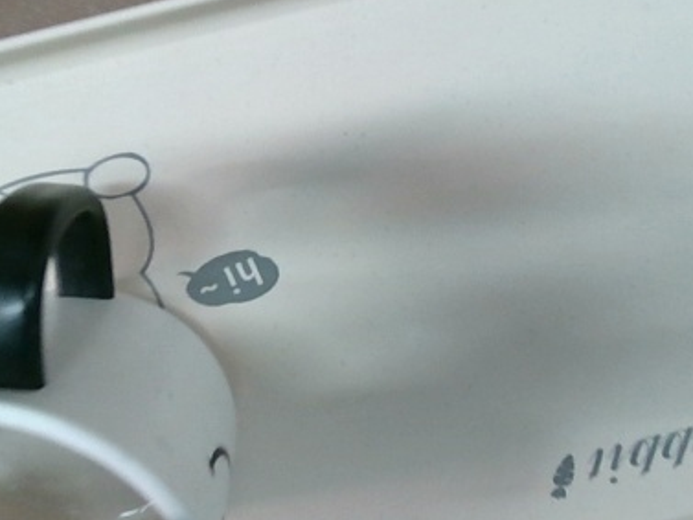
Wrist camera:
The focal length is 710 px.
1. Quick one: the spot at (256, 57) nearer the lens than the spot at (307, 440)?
yep
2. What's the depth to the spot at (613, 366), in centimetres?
approx. 23.1 centimeters
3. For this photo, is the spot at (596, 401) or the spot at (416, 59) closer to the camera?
the spot at (416, 59)
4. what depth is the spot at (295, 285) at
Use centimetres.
approx. 21.5 centimeters
